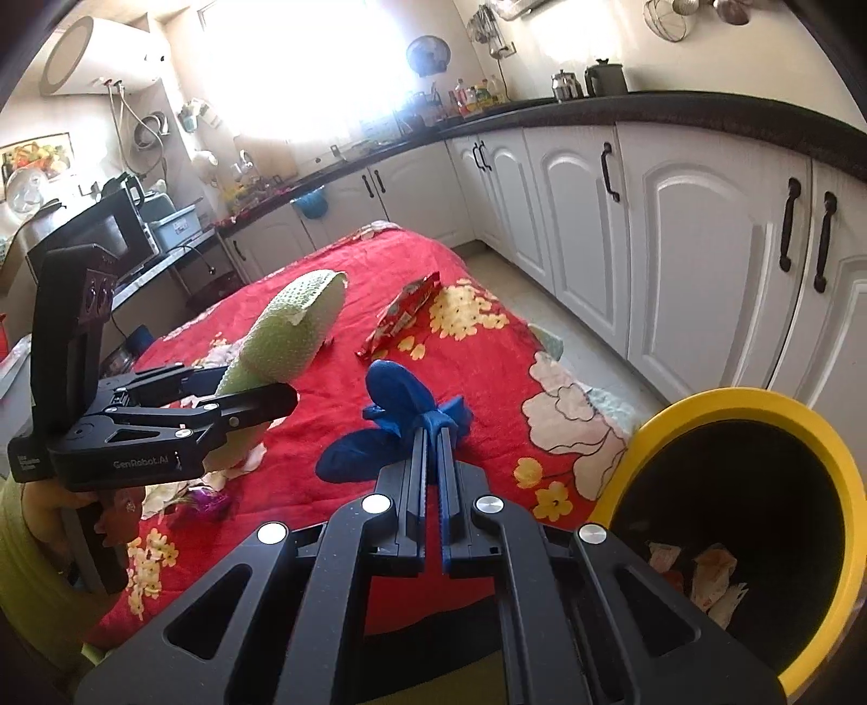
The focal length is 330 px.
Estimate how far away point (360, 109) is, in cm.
167.3
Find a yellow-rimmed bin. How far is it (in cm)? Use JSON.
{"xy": [691, 483], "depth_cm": 23.6}
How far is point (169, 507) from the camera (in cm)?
20.6
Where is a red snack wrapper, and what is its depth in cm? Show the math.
Location: (399, 314)
Edges: (361, 357), (436, 271)
Apparent size = sqrt((436 - 361)^2 + (357 - 271)^2) = 114 px
True size: about 11.1 cm
Distance from the camera = focal length * true size / apparent size = 330 * 11.1 / 114 = 32.1 cm
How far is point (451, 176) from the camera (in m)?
1.543
